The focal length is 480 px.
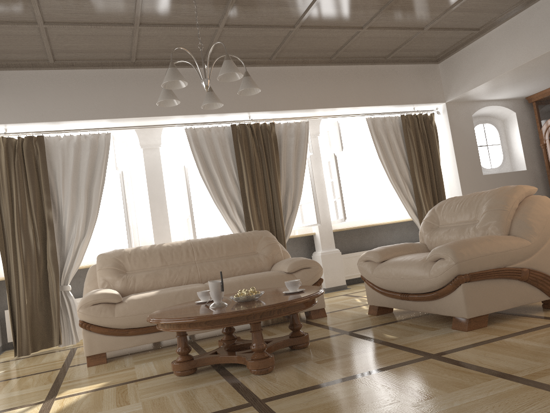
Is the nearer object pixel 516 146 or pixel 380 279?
pixel 380 279

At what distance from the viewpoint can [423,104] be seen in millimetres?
6493

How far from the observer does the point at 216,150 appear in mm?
5642

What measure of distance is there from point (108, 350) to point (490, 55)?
529 cm

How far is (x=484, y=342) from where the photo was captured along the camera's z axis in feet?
8.80

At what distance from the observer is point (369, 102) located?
6.17 metres

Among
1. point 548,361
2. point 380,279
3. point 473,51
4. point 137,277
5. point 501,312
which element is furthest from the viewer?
point 473,51

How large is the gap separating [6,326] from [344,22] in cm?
490

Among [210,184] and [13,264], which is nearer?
[13,264]

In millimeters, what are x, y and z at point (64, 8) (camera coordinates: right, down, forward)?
(-1745, -1639, 3943)

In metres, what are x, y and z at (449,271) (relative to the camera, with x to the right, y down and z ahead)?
(1.12, 0.42, 3.04)

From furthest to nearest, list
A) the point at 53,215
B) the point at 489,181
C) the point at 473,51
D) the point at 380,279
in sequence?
the point at 489,181 > the point at 473,51 > the point at 53,215 > the point at 380,279

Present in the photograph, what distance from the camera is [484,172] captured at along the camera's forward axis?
695 cm

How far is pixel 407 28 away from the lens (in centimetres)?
536

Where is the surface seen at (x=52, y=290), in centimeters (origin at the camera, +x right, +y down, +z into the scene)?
(-226, 85, 484)

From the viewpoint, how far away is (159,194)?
5692 mm

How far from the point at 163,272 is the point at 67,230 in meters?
1.31

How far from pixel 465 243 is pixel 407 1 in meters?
2.79

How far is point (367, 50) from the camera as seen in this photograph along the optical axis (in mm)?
5845

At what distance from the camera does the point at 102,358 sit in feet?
12.2

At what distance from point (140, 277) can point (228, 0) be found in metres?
2.59

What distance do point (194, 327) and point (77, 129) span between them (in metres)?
3.28

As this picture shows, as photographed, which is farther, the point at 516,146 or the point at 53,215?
the point at 516,146
